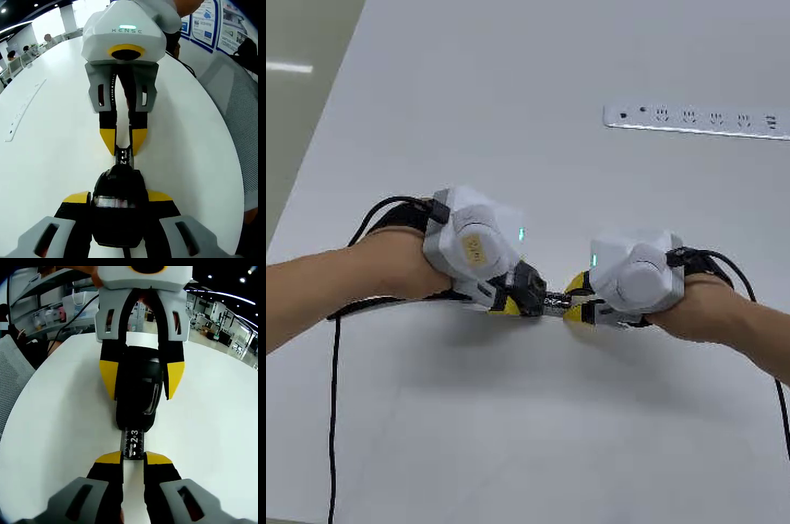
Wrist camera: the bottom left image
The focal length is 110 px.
The distance between the camera and the blade near (133, 442) comes out to 12cm.
The distance between the camera and point (208, 339) comes out to 295cm.
The distance between the camera and point (155, 450) comes out to 13cm.
The distance between the camera and the case near (141, 386) comes out to 10cm.
The distance between the camera and point (205, 331) comes out to 301cm.
